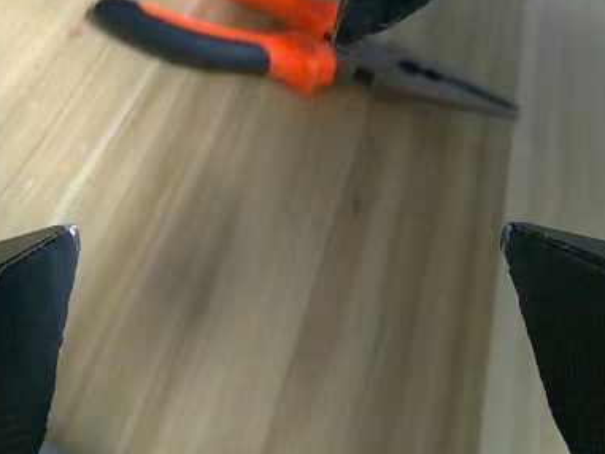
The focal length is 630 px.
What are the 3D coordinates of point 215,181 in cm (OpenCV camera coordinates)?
(-2.9, -1.5, 20.5)

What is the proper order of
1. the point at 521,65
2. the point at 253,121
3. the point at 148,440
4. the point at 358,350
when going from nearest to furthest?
the point at 148,440, the point at 358,350, the point at 253,121, the point at 521,65

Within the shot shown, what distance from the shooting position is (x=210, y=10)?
245 millimetres

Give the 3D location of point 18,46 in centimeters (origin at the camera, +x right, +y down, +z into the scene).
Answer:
(-10.3, -6.6, 21.4)

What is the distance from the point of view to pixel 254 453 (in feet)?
0.545

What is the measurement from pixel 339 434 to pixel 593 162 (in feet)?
0.494

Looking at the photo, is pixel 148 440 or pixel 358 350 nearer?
pixel 148 440

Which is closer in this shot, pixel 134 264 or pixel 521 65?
pixel 134 264

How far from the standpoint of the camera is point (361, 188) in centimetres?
21.8

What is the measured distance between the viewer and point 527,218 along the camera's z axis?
0.749 ft

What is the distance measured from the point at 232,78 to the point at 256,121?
0.070 feet

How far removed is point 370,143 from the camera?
9.00 inches

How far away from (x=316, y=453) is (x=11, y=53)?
0.169 metres

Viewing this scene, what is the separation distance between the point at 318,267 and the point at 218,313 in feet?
0.116

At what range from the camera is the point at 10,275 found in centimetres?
7.5

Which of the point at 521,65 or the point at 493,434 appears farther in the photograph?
the point at 521,65

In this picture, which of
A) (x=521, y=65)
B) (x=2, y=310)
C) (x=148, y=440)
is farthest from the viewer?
(x=521, y=65)

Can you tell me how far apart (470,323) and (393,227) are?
3.8 centimetres

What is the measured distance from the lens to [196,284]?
18.5 centimetres

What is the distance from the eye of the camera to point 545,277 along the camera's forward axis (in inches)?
3.78

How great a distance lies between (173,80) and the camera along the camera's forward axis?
0.731ft

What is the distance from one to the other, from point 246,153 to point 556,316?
0.138m

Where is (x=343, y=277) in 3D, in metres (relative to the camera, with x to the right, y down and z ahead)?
(0.012, 0.016, 0.199)
